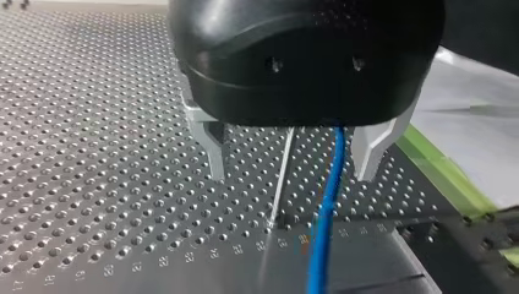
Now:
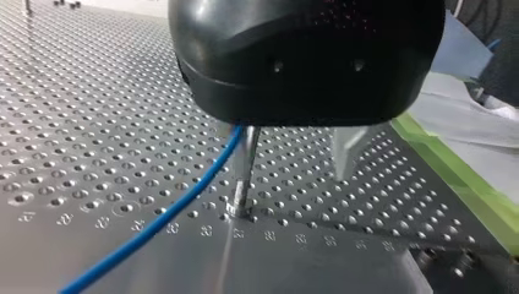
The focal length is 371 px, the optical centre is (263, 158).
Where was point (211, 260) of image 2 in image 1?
[273, 269]
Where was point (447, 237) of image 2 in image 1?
[418, 209]
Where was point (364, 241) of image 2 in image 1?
[365, 227]
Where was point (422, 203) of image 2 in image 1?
[396, 183]
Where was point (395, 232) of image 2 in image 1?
[384, 214]
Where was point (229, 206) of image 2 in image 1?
[268, 220]
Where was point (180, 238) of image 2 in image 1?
[246, 256]
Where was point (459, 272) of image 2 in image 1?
[430, 239]
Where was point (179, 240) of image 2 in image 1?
[246, 258]
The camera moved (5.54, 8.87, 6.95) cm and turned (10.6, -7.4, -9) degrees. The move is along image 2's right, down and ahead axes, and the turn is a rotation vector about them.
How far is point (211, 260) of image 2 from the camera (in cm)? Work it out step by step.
Match in image 1: (273, 269)
Lens distortion: small
Corrected for the turn = (273, 269) rotated by (-10.6, 7.4, 9) degrees = (299, 355)
Parallax in y = 355 - 260 = 95 px
Pixels from centre = 355 - 158 = 197 px
Depth = (focal length * move down - pixels from centre * move ahead) / parallax = (371 * 8.87 - 197 * 6.95) / 95 = (3290.77 - 1369.15) / 95 = 1921.62 / 95 = 20.2 cm
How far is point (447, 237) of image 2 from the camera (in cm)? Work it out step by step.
Match in image 1: (418, 209)
Lens distortion: small
Corrected for the turn = (418, 209) rotated by (-10.6, 7.4, 9) degrees = (471, 319)
Parallax in y = 319 - 237 = 82 px
Pixels from centre = 319 - 158 = 161 px
Depth = (focal length * move down - pixels from centre * move ahead) / parallax = (371 * 8.87 - 161 * 6.95) / 82 = (3290.77 - 1118.95) / 82 = 2171.82 / 82 = 26.5 cm
